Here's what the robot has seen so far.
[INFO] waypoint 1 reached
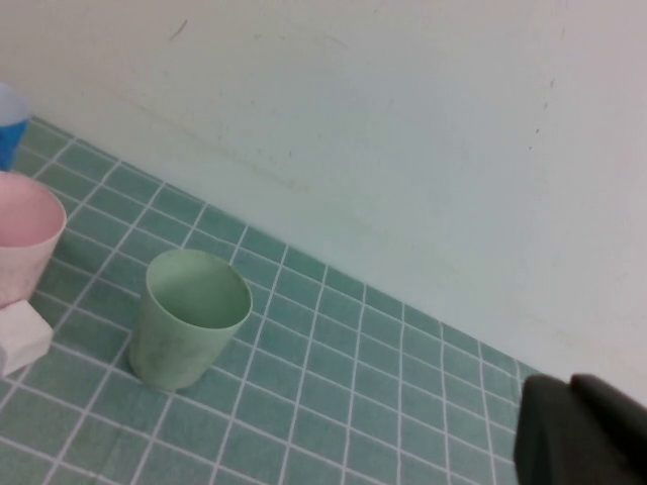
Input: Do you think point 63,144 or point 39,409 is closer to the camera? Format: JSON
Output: {"estimate": "point 39,409"}
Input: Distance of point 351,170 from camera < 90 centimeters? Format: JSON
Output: {"estimate": true}
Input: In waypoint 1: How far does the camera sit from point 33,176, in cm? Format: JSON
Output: {"estimate_cm": 58}
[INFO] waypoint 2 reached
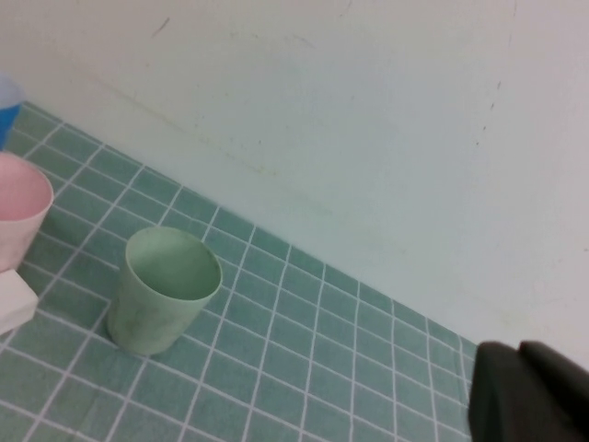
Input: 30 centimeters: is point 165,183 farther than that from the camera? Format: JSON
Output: {"estimate": true}
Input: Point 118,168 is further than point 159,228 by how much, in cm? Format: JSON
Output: {"estimate_cm": 18}
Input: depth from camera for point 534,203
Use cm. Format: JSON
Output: {"estimate_cm": 62}
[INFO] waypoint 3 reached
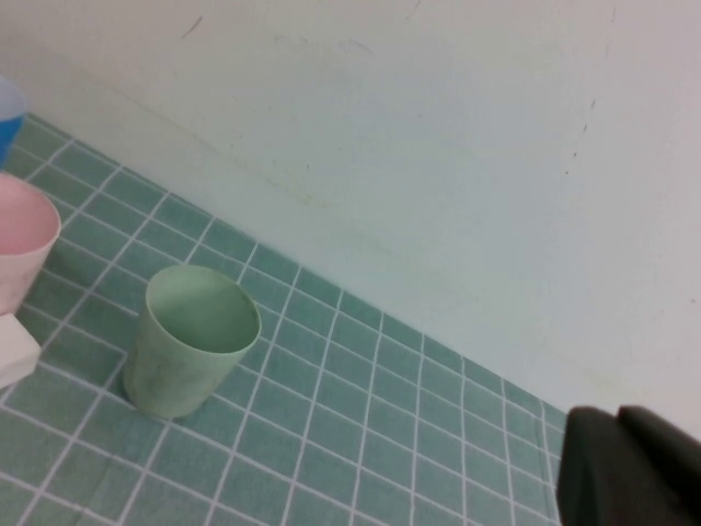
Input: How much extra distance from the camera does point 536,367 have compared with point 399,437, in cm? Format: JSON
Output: {"estimate_cm": 14}
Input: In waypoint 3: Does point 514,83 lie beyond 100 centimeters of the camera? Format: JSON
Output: {"estimate": false}
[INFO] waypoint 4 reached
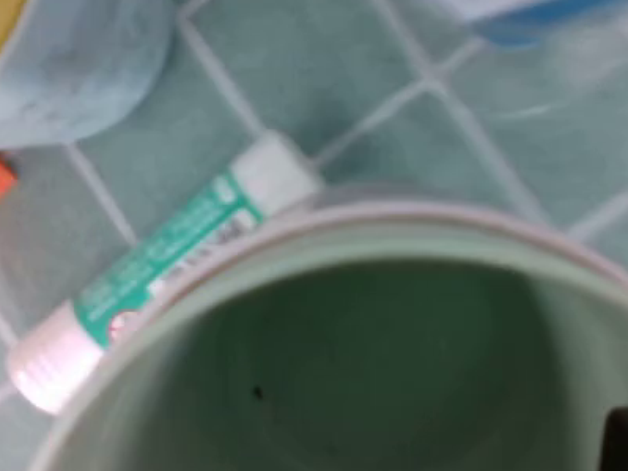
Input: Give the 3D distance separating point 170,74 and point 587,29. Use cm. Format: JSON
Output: {"estimate_cm": 11}
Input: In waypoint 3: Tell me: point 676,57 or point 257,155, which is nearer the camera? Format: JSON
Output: {"estimate": "point 676,57"}
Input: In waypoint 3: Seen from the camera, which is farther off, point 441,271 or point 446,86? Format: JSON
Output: {"estimate": "point 441,271"}
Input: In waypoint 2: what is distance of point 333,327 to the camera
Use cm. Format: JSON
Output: {"estimate_cm": 62}
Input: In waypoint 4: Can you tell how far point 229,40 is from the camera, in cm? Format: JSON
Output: {"estimate_cm": 25}
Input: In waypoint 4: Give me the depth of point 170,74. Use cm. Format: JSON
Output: {"estimate_cm": 25}
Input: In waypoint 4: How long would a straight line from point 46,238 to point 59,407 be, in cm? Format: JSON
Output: {"estimate_cm": 5}
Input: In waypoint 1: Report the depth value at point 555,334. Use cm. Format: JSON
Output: {"estimate_cm": 71}
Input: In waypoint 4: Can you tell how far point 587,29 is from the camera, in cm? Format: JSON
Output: {"estimate_cm": 23}
